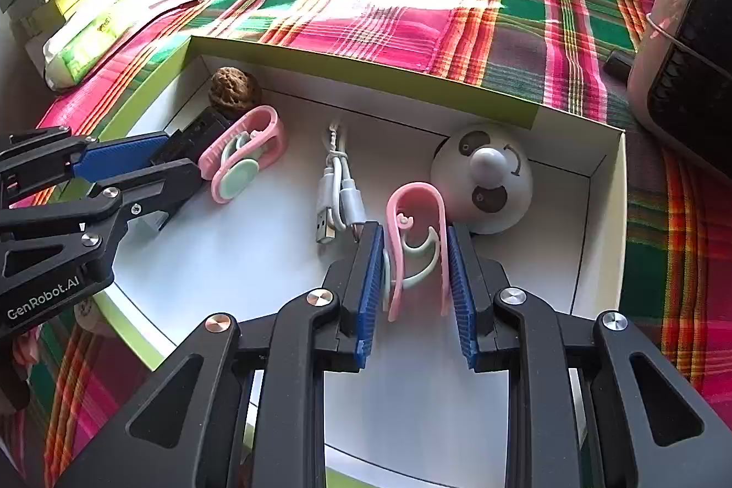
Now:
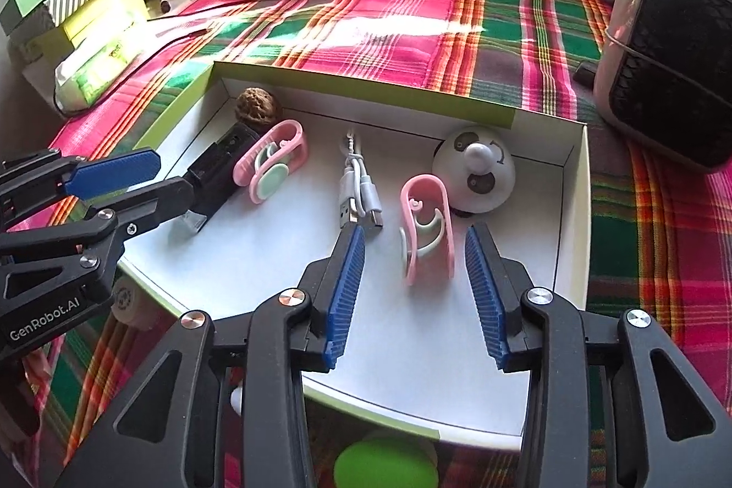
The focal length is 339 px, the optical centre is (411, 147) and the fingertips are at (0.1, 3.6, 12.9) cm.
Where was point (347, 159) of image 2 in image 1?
[329, 157]
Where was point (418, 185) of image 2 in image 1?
[410, 196]
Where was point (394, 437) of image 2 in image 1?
out of view
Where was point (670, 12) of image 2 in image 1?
[728, 3]
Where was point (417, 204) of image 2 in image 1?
[407, 220]
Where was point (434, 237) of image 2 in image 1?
[426, 264]
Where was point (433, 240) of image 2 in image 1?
[425, 267]
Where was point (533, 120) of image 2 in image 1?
[558, 121]
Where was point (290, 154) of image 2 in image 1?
[262, 146]
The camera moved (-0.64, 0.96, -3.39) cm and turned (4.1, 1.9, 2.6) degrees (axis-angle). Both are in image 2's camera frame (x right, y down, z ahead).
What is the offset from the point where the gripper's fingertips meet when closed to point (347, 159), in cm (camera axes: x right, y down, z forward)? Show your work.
Same point in image 1: (329, 157)
Lens distortion: small
Corrected for the turn = (329, 157) rotated by (-4.1, -1.9, -2.6) degrees = (318, 186)
Parallax in x = 318 - 347 = -29 px
Pixels from centre = 318 - 411 = -93 px
Depth = (focal length * move right - pixels from centre * move ahead) / parallax = (339 * (-0.64) - (-93) * (-3.39)) / (-29) = (-216.96 - 315.27) / (-29) = -532.23 / (-29) = 18.4 cm
Right of the camera = (x - centre x) * depth / focal length = (347 - 411) * 18.4 / 339 = -3.5 cm
Down from the camera = (y - centre y) * depth / focal length = (159 - 147) * 18.4 / 339 = 0.7 cm
From the fingertips = (right, down, depth) - fingertips = (-3.5, 0.7, 18.4) - (0.1, 3.6, 12.9) = (-3.6, -2.9, 5.5) cm
Would the fingertips close on that exact spot? no
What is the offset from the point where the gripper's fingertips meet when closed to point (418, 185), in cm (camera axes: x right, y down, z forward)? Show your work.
Same point in image 1: (410, 196)
Lens distortion: small
Corrected for the turn = (410, 196) rotated by (-4.1, -1.9, -2.6) degrees = (401, 221)
Parallax in y = 221 - 185 = 36 px
Pixels from centre = 221 - 147 = 74 px
Depth = (focal length * move down - pixels from centre * move ahead) / parallax = (339 * 0.96 - 74 * (-3.39)) / 36 = (325.44 - (-250.86)) / 36 = 576.3 / 36 = 16.0 cm
Right of the camera = (x - centre x) * depth / focal length = (418 - 411) * 16.0 / 339 = 0.3 cm
Down from the camera = (y - centre y) * depth / focal length = (185 - 147) * 16.0 / 339 = 1.8 cm
From the fingertips = (right, down, depth) - fingertips = (0.3, 1.8, 16.0) - (0.1, 3.6, 12.9) = (0.2, -1.8, 3.1) cm
Would the fingertips close on that exact spot? no
